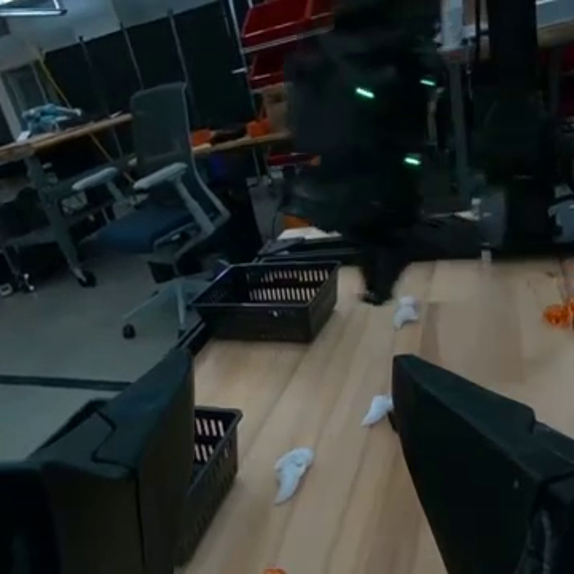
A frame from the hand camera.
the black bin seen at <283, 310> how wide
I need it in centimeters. 16.6
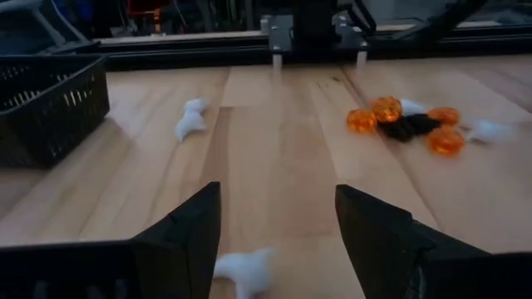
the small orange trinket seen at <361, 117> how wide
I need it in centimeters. 2.3
